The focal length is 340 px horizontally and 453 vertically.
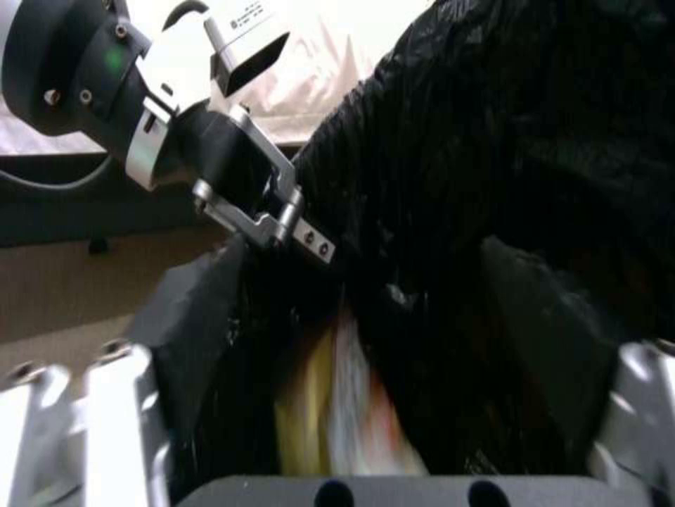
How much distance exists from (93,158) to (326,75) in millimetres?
422

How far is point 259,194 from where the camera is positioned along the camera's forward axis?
0.189m

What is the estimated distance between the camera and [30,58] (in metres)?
0.148

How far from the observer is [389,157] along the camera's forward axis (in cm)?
20.8

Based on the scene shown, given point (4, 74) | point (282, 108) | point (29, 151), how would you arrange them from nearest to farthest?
1. point (4, 74)
2. point (29, 151)
3. point (282, 108)

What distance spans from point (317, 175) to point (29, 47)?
5.47 inches

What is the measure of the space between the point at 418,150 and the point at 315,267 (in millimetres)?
83

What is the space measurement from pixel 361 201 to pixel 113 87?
13.8cm

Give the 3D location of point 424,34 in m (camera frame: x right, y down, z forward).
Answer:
(0.048, -0.092, 0.188)

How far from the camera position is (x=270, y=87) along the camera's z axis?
0.624 meters

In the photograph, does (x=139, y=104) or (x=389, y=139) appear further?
(x=389, y=139)

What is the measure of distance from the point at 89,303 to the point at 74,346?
0.084 m

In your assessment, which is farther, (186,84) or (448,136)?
(448,136)

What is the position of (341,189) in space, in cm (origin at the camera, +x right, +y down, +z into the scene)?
(0.2, -3.1, 21.2)

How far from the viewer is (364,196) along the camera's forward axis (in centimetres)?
21.7

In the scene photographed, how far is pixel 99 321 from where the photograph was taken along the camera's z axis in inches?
28.28

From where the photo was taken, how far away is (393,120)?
20.1cm

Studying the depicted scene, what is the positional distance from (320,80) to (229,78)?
526 mm

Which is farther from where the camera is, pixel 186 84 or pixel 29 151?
pixel 29 151

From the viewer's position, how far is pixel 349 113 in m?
0.204

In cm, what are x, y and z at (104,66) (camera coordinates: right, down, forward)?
(-11.1, -6.8, 16.1)

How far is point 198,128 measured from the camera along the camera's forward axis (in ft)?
0.571

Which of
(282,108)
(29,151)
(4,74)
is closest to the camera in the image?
(4,74)
